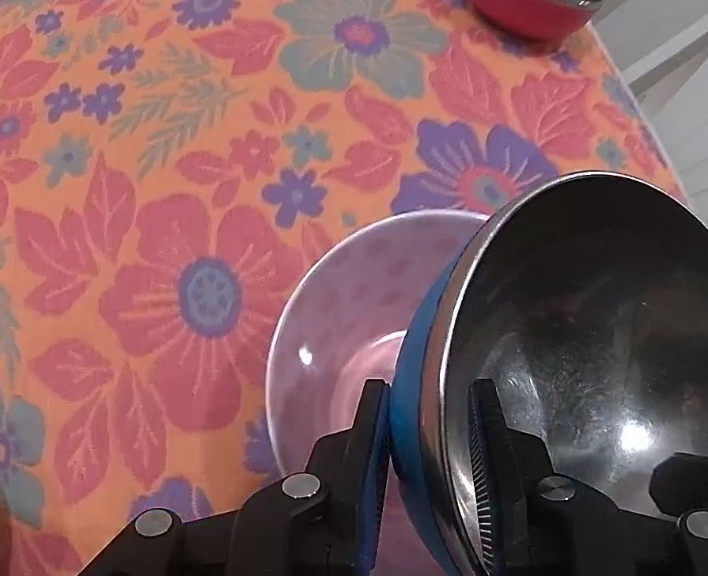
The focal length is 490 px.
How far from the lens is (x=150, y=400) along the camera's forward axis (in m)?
0.19

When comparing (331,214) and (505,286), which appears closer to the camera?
(505,286)

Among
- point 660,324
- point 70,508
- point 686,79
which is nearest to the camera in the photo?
point 660,324

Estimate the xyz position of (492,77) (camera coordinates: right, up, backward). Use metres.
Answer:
(0.094, 0.149, -0.310)

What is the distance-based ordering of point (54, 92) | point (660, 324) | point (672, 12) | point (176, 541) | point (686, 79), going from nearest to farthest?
1. point (176, 541)
2. point (660, 324)
3. point (54, 92)
4. point (686, 79)
5. point (672, 12)

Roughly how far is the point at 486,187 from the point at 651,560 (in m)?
0.23

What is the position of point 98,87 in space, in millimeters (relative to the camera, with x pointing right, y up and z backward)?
(-160, 118, -249)

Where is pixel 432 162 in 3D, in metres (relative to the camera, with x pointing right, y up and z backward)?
(0.043, 0.071, -0.267)

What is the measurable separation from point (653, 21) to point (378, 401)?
157.6 cm

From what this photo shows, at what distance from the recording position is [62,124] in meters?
0.24

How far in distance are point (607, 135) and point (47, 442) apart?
0.39m

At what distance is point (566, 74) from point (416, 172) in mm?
179

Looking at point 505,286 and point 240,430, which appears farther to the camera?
point 240,430

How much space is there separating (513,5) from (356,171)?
18.4 centimetres

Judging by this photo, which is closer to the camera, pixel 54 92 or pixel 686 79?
pixel 54 92

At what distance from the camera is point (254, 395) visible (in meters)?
0.20

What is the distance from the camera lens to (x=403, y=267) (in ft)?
0.58

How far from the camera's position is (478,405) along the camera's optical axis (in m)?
0.11

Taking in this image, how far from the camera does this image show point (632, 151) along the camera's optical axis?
0.30m

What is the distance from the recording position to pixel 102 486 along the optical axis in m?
0.17

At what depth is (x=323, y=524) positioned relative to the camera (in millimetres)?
76

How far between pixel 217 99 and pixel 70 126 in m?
0.09

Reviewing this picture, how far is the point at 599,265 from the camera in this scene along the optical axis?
0.453ft
